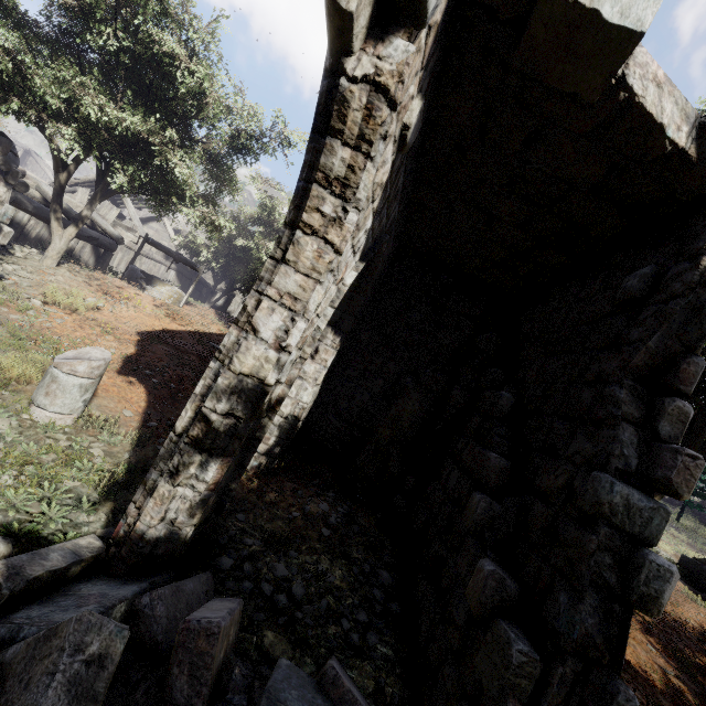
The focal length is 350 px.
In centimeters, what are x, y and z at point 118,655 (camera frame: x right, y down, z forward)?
(-111, 143, 167)

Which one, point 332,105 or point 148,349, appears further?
point 148,349

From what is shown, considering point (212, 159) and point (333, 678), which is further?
point (212, 159)

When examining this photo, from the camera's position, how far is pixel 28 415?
419 cm

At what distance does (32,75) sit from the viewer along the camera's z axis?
6777 millimetres

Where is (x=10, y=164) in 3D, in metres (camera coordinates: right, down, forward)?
(-7.57, -4.16, 7.80)

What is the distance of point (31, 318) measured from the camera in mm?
6496

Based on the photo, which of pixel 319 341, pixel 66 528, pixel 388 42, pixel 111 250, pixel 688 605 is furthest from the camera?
pixel 111 250

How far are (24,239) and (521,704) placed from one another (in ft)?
69.5

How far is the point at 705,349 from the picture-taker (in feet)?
29.1

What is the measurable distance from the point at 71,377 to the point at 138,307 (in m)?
6.23

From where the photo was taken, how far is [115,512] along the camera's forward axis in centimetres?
355

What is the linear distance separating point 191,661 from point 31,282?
29.7 ft

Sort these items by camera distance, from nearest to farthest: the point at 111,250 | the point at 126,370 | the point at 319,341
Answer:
the point at 319,341 < the point at 126,370 < the point at 111,250

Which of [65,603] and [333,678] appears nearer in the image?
[65,603]

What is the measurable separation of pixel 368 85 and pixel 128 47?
29.2ft

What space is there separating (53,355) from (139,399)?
1.52 m

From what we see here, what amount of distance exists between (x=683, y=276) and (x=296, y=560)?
16.2 ft

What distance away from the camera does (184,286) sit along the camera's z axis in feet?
85.1

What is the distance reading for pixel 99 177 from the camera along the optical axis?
9.15 metres

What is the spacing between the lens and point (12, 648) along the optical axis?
1.74 meters

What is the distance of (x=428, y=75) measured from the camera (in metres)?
3.16

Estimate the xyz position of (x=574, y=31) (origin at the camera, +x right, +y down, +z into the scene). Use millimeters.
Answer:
(1596, -2320, 2547)
